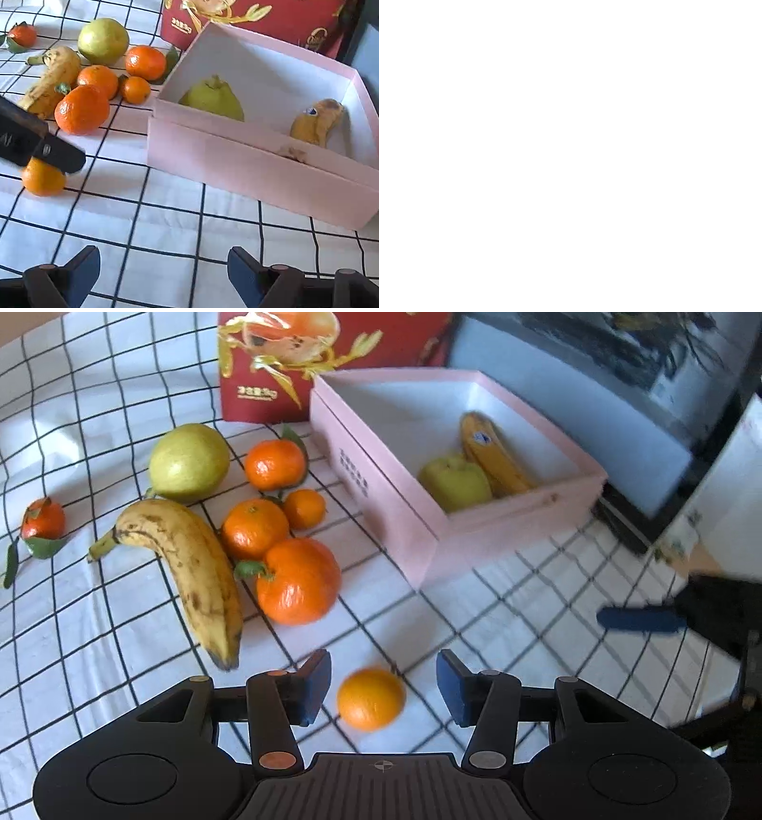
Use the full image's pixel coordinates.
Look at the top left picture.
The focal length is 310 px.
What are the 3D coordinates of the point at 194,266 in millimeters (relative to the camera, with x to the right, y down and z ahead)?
(4, 74, 195)

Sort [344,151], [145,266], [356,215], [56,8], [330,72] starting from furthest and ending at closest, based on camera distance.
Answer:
1. [56,8]
2. [330,72]
3. [344,151]
4. [356,215]
5. [145,266]

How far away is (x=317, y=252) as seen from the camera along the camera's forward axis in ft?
0.707

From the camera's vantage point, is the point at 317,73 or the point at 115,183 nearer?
the point at 115,183

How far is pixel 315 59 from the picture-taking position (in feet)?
1.115

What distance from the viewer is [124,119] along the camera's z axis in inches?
11.63

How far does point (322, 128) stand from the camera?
27.9cm

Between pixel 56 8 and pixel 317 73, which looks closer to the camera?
pixel 317 73

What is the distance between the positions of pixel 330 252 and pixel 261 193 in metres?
0.076

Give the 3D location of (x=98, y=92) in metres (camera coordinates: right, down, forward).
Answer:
(-0.078, -0.055, 0.255)

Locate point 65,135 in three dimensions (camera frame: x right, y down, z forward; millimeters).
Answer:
(-115, -19, 267)

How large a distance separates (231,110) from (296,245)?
0.115 meters

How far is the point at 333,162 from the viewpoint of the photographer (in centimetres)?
20.4

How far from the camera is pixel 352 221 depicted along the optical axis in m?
0.231

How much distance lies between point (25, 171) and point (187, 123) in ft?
0.403

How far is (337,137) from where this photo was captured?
320 millimetres

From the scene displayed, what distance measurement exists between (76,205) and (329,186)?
192mm

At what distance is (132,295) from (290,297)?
130 millimetres

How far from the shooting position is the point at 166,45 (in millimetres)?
432

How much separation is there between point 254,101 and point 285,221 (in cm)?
16.0

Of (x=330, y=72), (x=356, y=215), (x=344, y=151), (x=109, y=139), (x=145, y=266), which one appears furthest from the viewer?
(x=330, y=72)

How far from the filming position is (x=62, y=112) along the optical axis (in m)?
0.240

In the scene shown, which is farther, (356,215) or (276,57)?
(276,57)
